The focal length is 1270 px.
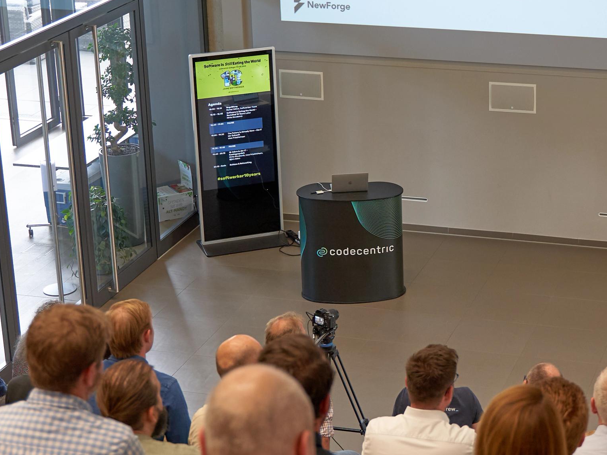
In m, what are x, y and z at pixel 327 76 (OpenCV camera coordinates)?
(0.20, -1.22, 10.31)

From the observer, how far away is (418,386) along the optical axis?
406 cm

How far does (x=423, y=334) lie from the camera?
27.7ft

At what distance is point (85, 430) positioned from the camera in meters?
2.97

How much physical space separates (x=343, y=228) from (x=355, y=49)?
193cm

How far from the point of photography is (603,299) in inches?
350

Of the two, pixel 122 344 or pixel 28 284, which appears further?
pixel 28 284

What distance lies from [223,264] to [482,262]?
6.58 feet

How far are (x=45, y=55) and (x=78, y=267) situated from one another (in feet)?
4.83

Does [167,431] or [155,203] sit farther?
[155,203]

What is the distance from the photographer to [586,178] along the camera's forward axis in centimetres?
979

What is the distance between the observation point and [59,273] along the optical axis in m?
8.72

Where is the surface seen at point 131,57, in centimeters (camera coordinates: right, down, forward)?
(-125, -125, 956)

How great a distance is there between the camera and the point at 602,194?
9762 millimetres

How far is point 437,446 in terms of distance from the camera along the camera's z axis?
3.94 meters

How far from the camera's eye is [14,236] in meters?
8.19

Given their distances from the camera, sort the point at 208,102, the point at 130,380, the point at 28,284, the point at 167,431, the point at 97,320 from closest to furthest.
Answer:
the point at 97,320 → the point at 130,380 → the point at 167,431 → the point at 28,284 → the point at 208,102

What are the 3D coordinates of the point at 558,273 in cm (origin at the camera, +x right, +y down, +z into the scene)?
(192, 35, 943)

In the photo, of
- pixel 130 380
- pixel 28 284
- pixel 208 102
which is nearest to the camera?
pixel 130 380

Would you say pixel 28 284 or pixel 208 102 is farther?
pixel 208 102

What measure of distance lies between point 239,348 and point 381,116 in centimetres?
581

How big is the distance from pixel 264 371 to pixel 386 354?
6164 millimetres

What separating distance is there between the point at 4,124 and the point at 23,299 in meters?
1.15
